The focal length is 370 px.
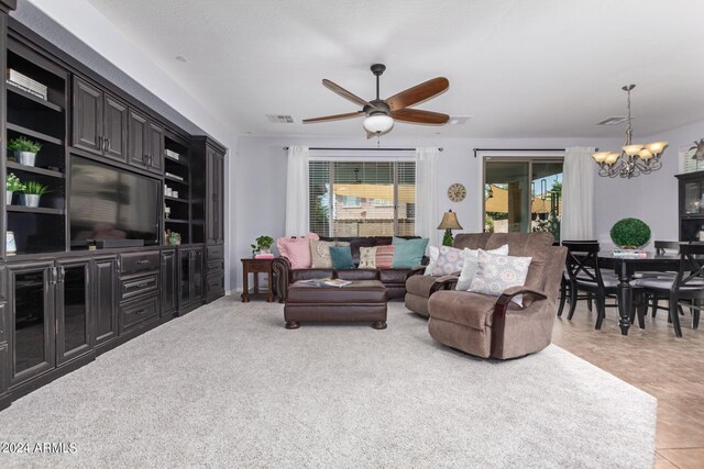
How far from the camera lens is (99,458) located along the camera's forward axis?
158 centimetres

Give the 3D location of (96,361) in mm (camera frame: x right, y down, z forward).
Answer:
(-1961, 979, 2857)

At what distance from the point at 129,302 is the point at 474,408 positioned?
3.06 metres

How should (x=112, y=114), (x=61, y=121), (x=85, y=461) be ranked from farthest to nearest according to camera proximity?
(x=112, y=114), (x=61, y=121), (x=85, y=461)

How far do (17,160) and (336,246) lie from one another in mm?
3962

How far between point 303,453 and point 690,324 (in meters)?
4.42

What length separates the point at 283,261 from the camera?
5285 millimetres

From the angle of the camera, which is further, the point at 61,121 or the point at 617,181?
the point at 617,181

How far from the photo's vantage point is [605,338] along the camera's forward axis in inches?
136

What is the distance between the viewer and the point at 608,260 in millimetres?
3746

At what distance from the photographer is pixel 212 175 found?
528 centimetres

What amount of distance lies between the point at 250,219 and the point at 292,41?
153 inches

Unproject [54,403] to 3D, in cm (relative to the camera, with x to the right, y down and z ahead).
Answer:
(-169, 96, 212)

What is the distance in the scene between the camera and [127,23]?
3086 mm

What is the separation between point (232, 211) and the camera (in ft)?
20.8

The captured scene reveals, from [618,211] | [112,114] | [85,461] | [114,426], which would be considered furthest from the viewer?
[618,211]

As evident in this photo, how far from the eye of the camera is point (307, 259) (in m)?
5.74

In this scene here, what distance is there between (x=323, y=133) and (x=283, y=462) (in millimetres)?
5595

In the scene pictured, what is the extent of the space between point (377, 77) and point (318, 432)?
333 cm

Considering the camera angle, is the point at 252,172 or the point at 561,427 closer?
the point at 561,427

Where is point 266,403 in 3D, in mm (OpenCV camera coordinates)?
(-476, 946, 2080)

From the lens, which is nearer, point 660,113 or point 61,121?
point 61,121

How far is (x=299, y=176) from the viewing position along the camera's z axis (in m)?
6.54
